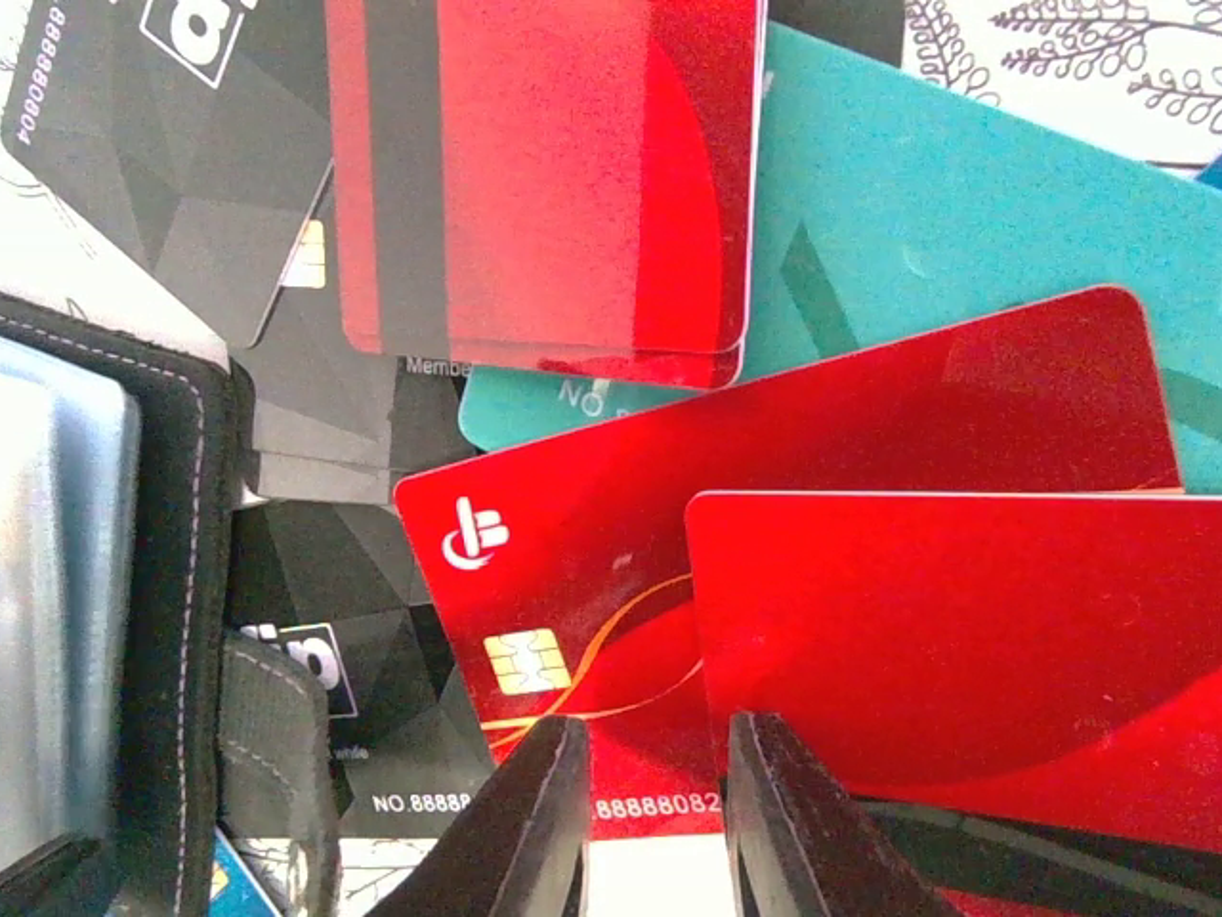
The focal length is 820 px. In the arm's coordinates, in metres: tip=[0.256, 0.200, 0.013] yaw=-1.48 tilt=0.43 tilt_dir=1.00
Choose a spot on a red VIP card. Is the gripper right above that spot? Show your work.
Red VIP card: pixel (1148, 669)
Spot straight below the gripper: (681, 742)
Gap right in the picture ≈ 0.048 m
Gap up in the picture ≈ 0.018 m
Picture right, in the arm's axes = (cos(yaw), sin(yaw)) = (cos(-1.48), sin(-1.48)) = (0.091, -0.996)
Picture up, in the arm's axes = (-sin(yaw), cos(yaw)) = (0.996, 0.091)
Move = gap right × picture right + gap up × picture up = 0.048 × (0.091, -0.996) + 0.018 × (0.996, 0.091) = (0.022, -0.046) m
Goal = tip + move = (0.256, 0.200) + (0.022, -0.046) = (0.278, 0.154) m
Distance to move = √(0.022² + (-0.046)²) = 0.051 m
Lined up (within 0.02 m)? 0.051 ≥ 0.02, so no
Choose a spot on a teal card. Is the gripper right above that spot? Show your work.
Teal card: pixel (946, 214)
Spot straight below the gripper: (681, 742)
Gap right in the picture ≈ 0.028 m
Gap up in the picture ≈ 0.060 m
Picture right, in the arm's axes = (cos(yaw), sin(yaw)) = (cos(-1.48), sin(-1.48)) = (0.091, -0.996)
Picture up, in the arm's axes = (-sin(yaw), cos(yaw)) = (0.996, 0.091)
Move = gap right × picture right + gap up × picture up = 0.028 × (0.091, -0.996) + 0.060 × (0.996, 0.091) = (0.062, -0.022) m
Goal = tip + move = (0.256, 0.200) + (0.062, -0.022) = (0.318, 0.178) m
Distance to move = √(0.062² + (-0.022)²) = 0.066 m
Lined up (within 0.02 m)? 0.066 ≥ 0.02, so no
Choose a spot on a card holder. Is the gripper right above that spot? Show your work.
Card holder: pixel (176, 383)
Spot straight below the gripper: (681, 742)
Gap right in the picture ≈ -0.070 m
Gap up in the picture ≈ 0.043 m
Picture right, in the arm's axes = (cos(yaw), sin(yaw)) = (cos(-1.48), sin(-1.48)) = (0.091, -0.996)
Picture up, in the arm's axes = (-sin(yaw), cos(yaw)) = (0.996, 0.091)
Move = gap right × picture right + gap up × picture up = -0.070 × (0.091, -0.996) + 0.043 × (0.996, 0.091) = (0.036, 0.074) m
Goal = tip + move = (0.256, 0.200) + (0.036, 0.074) = (0.292, 0.274) m
Distance to move = √(0.036² + 0.074²) = 0.082 m
Lined up (within 0.02 m)? 0.082 ≥ 0.02, so no
